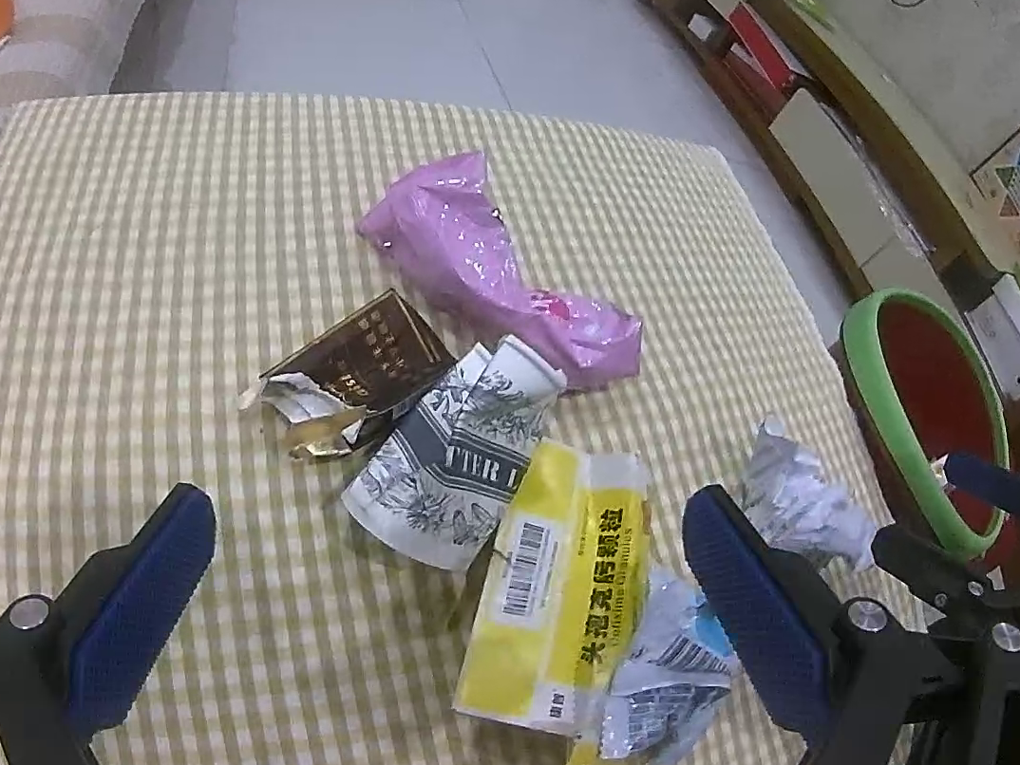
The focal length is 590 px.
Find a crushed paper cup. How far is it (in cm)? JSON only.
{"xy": [450, 461], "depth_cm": 17.2}
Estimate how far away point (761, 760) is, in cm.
19.5
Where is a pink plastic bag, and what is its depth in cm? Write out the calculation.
Pixel: (498, 262)
Edge pixels: (402, 174), (603, 388)
Size in the image = √((603 - 402)² + (388 - 174)²) = 294 px
True size ≈ 13.5 cm
Distance from the camera = focal length × true size / size in the image = 590 × 13.5 / 294 = 27.1 cm
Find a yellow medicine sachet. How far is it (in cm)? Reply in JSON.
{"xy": [557, 602], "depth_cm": 19.2}
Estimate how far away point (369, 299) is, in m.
0.271
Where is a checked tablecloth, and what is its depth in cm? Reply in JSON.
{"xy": [146, 262], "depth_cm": 24.9}
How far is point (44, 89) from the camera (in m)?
0.367
